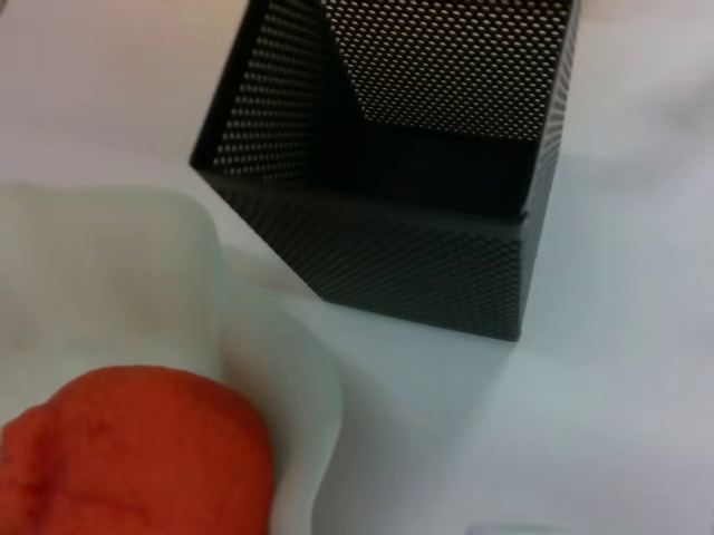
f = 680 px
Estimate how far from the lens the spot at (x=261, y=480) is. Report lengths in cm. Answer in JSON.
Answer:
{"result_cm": 18.9}
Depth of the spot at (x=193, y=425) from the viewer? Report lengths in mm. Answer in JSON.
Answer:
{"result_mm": 188}
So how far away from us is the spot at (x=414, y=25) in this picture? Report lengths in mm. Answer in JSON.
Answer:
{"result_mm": 194}
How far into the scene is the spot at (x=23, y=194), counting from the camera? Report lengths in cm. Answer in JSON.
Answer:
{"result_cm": 22.5}
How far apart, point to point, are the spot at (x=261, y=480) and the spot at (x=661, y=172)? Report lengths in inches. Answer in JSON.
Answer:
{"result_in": 6.4}
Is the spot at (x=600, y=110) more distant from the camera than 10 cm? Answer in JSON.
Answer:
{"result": true}
